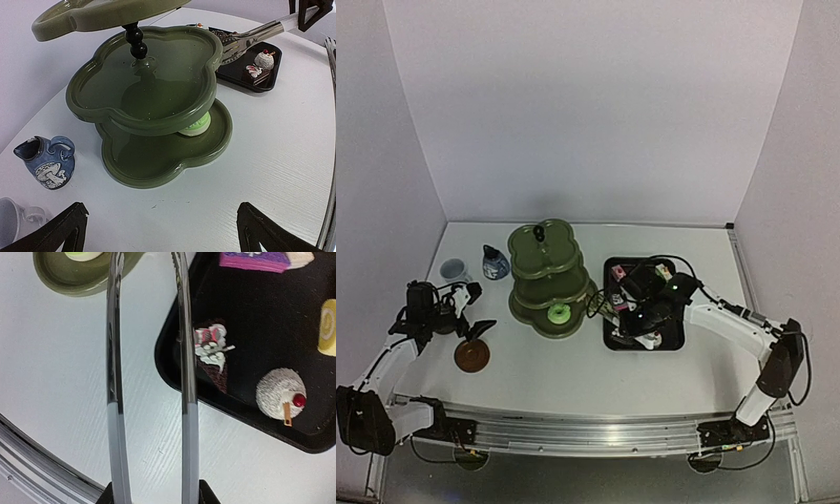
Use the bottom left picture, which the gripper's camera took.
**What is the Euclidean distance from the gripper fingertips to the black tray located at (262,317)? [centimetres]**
20.4 centimetres

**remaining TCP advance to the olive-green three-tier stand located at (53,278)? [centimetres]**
22.2 centimetres

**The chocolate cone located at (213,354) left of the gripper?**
Nope

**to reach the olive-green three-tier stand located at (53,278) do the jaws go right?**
Nope

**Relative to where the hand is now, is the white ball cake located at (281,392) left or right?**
Right

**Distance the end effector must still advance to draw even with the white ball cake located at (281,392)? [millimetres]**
109 millimetres

